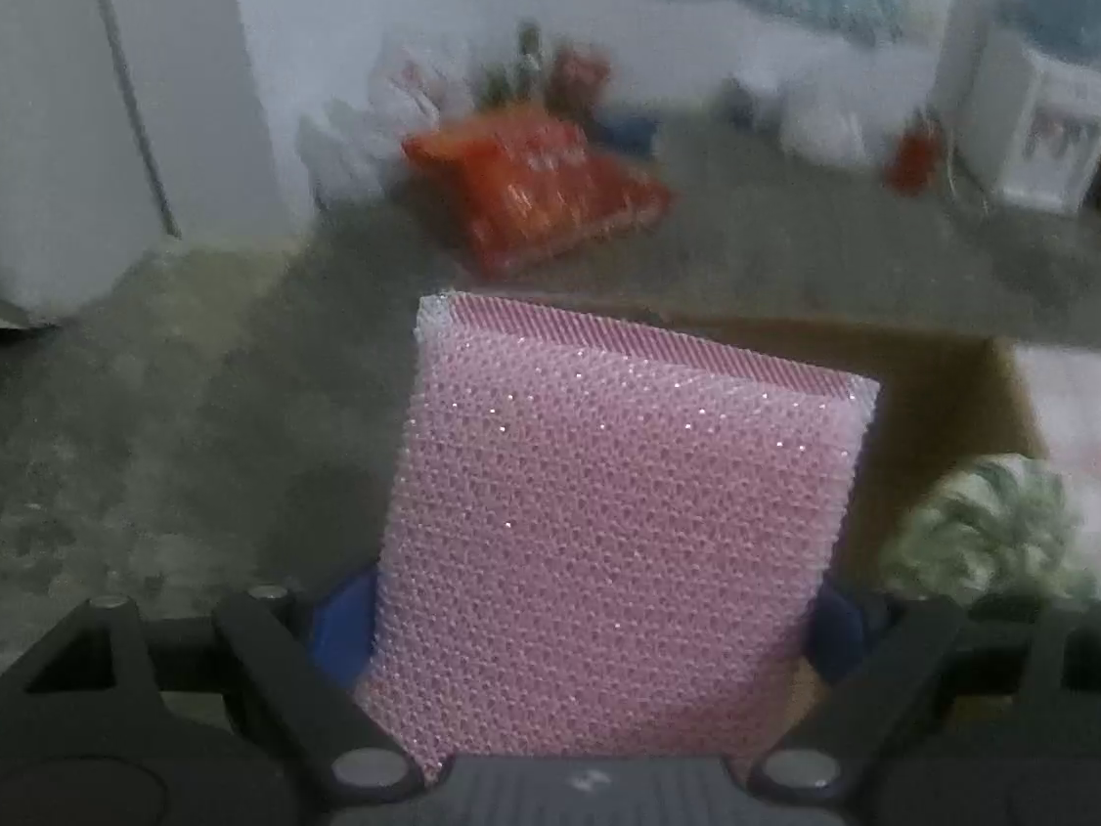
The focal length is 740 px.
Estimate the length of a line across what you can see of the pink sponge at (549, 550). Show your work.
Actual span ≈ 6.8 cm
Edges: (388, 520), (811, 599)
Span in the image = √((811 − 388)² + (599 − 520)²) = 430 px
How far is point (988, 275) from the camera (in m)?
1.247
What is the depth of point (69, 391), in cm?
101.0
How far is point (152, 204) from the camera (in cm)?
121.3
